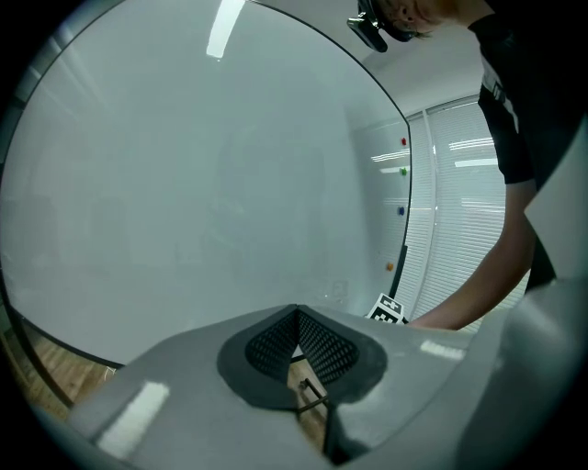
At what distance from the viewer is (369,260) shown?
1.122ft

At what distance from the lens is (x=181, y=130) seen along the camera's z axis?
157 millimetres

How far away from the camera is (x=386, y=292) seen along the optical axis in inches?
16.89

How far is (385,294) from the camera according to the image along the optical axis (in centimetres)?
42.8

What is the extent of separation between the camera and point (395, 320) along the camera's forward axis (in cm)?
21.6

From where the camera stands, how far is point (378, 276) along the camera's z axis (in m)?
0.380

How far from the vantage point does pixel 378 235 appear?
13.58 inches

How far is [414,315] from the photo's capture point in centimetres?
62.5
